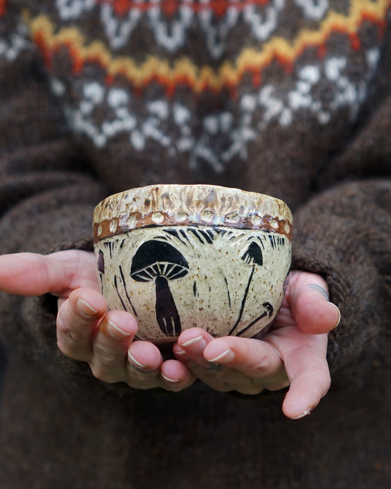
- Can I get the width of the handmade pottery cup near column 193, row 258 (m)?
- Roughly 0.103 meters
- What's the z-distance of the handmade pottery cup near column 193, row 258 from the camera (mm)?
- Roughly 365 millimeters
